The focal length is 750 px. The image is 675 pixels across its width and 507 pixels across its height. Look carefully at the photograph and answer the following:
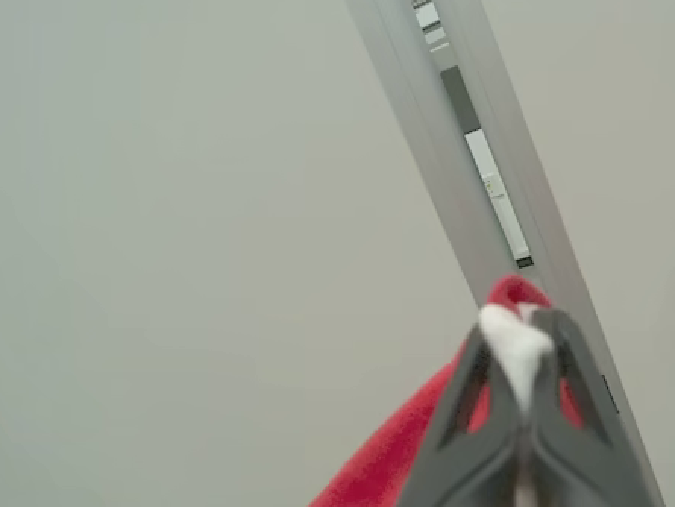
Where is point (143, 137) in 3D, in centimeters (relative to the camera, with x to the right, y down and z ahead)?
(-14.7, -9.0, 63.6)

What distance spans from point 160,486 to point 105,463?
0.196 ft

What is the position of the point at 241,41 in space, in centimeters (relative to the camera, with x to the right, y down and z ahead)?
(-6.5, -15.3, 57.4)

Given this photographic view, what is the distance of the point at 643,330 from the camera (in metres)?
0.496

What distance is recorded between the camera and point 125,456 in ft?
2.450

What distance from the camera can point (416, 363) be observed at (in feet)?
1.912

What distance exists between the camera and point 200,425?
697 mm

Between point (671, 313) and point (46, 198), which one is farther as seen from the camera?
point (46, 198)

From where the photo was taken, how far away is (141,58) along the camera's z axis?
2.020 feet

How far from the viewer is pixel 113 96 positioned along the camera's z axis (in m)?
0.637

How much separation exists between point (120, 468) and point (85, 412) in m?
0.062

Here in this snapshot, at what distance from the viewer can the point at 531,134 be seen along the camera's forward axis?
19.49 inches

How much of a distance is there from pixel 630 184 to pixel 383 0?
0.210m

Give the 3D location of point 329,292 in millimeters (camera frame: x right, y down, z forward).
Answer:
(-3, 31, 600)

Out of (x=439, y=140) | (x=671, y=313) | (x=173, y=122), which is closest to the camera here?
(x=671, y=313)

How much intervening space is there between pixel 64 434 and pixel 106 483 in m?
0.061

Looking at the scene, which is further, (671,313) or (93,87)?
(93,87)

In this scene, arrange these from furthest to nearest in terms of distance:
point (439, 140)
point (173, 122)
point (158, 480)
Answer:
point (158, 480), point (173, 122), point (439, 140)

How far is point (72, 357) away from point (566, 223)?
471 millimetres

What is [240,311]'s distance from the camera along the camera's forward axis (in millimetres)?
642

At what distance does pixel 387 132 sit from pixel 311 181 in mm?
73

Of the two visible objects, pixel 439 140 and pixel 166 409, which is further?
pixel 166 409

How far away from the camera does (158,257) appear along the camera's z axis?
2.174ft
